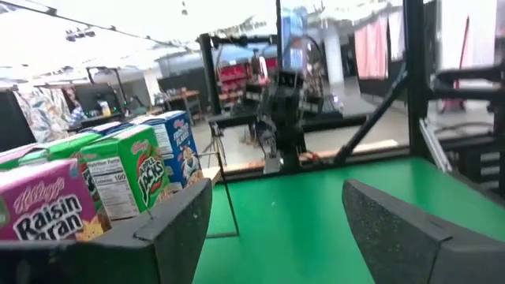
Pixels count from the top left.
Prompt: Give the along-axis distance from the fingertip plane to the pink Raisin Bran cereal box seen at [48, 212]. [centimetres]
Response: Close to 4.3 cm.

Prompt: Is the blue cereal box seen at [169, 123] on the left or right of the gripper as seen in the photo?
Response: Left, as far as I can tell.

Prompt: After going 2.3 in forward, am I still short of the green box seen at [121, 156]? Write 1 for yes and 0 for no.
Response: 1

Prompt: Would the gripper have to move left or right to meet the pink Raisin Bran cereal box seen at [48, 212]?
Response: My answer: left.

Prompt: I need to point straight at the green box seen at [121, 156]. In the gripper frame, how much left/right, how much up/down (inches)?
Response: To line the gripper up with the green box seen at [121, 156] in its own frame, it should move 5.4 in to the left and 1.5 in down.

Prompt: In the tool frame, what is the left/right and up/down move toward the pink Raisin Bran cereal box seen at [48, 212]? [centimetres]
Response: It's 14.5 cm to the left and 4.3 cm down.

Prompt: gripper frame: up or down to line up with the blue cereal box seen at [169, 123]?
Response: In gripper coordinates, pointing straight at the blue cereal box seen at [169, 123] requires the gripper to move down.

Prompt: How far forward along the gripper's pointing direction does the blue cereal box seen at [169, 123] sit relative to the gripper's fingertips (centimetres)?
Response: Estimated 24.4 cm.

